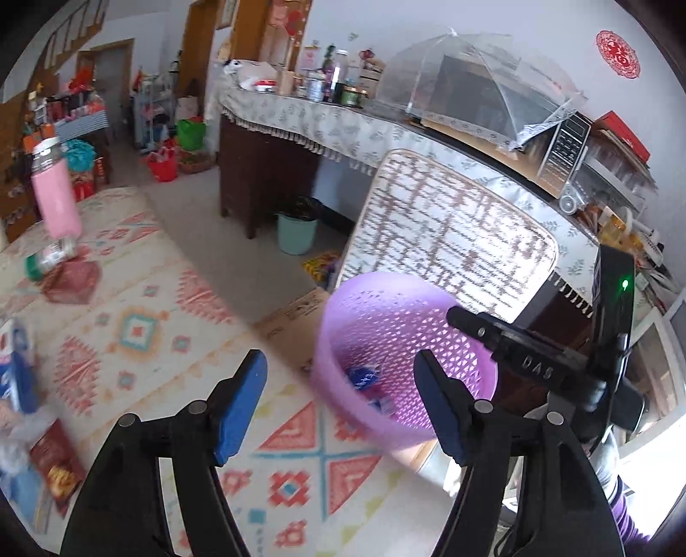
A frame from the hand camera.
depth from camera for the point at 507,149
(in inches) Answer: 18.8 in, roughly.
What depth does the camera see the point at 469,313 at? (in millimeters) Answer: 192 mm from the camera.
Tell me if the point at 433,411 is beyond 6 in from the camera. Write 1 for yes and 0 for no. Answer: 0
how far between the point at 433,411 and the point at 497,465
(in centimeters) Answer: I get 4.0 cm.
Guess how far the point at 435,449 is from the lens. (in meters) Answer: Somewhere near 0.414 m.
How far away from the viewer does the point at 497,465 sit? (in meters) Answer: Roughly 0.049 m.
